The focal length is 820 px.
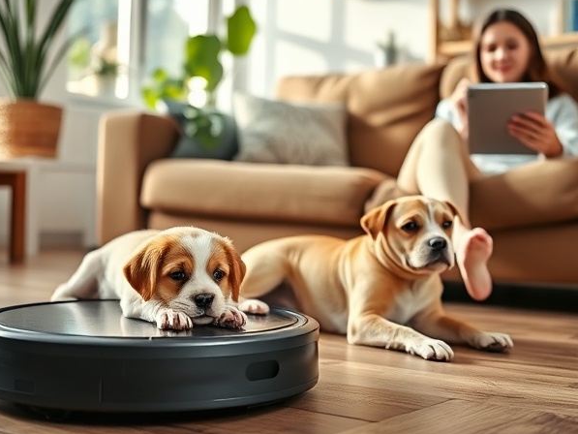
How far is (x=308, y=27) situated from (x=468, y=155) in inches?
129

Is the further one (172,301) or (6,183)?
(6,183)

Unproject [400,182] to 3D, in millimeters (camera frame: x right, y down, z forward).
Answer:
(326, -101, 2396)

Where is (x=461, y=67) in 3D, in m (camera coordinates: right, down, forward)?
(0.65, -0.56, 3.05)

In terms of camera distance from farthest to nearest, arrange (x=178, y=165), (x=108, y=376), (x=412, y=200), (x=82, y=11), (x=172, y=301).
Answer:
(x=82, y=11) > (x=178, y=165) > (x=412, y=200) > (x=172, y=301) > (x=108, y=376)

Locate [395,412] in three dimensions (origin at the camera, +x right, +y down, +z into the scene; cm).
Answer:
(13, 24, 103)

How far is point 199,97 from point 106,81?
2.18 feet

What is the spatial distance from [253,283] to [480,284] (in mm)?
483

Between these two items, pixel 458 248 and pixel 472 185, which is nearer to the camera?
pixel 458 248

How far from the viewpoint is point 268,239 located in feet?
8.70

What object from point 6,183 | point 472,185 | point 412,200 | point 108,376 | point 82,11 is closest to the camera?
point 108,376

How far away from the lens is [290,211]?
256cm

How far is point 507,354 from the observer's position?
1535 millimetres

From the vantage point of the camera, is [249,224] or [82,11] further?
[82,11]

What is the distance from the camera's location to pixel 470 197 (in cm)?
232

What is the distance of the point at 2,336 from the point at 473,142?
164cm

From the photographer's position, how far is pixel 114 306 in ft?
4.28

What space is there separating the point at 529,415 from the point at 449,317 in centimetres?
64

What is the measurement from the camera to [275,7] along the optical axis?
554cm

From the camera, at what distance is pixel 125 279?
122 cm

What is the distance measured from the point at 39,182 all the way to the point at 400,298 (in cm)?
268

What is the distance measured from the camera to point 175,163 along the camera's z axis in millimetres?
2873

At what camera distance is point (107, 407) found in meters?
0.93
